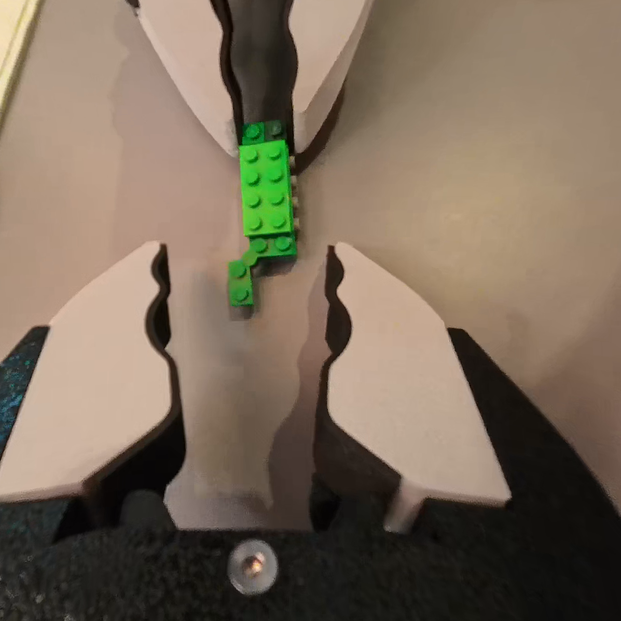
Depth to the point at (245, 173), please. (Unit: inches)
That's 5.5 in.
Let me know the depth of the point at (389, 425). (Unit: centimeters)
Estimated at 7.6 cm.
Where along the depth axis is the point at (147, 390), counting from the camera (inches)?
Approximately 2.9 in.
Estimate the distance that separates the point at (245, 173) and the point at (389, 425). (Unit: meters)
My estimate is 0.098 m.
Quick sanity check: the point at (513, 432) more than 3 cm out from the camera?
yep
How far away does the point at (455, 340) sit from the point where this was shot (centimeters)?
Its depth is about 9.5 cm.
